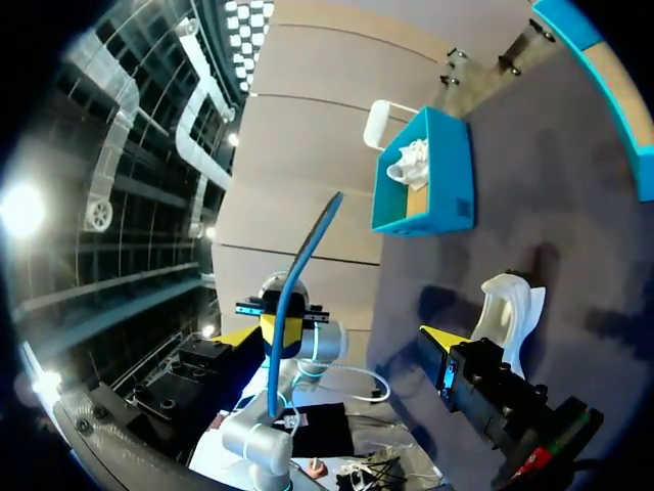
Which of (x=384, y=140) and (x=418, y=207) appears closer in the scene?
(x=418, y=207)

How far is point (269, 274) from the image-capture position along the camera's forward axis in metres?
1.725

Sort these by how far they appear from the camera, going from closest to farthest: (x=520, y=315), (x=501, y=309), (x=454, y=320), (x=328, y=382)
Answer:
(x=520, y=315)
(x=501, y=309)
(x=454, y=320)
(x=328, y=382)

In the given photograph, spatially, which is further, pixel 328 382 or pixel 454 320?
pixel 328 382

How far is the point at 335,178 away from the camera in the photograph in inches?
74.44

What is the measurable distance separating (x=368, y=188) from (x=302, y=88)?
1153mm

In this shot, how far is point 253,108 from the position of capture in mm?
1521

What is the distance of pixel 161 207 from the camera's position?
3.760m

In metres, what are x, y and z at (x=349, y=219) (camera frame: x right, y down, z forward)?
(0.073, -0.279, 1.858)

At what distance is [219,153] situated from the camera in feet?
17.070

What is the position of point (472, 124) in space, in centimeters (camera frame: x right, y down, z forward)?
(35.3, -34.3, 42.6)

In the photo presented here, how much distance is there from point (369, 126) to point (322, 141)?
452mm

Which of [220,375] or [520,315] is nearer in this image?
[220,375]

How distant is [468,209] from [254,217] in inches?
63.23

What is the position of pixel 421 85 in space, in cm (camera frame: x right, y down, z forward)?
(79.6, -165.5, 156.4)

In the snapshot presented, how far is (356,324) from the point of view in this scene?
6.817 ft

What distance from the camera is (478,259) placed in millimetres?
415

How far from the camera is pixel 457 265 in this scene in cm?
48.7

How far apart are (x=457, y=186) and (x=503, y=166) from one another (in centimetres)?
12.6

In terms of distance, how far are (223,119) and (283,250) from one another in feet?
18.844

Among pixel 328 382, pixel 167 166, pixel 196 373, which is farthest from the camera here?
pixel 167 166

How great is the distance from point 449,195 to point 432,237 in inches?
8.21

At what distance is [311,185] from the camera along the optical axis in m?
1.849
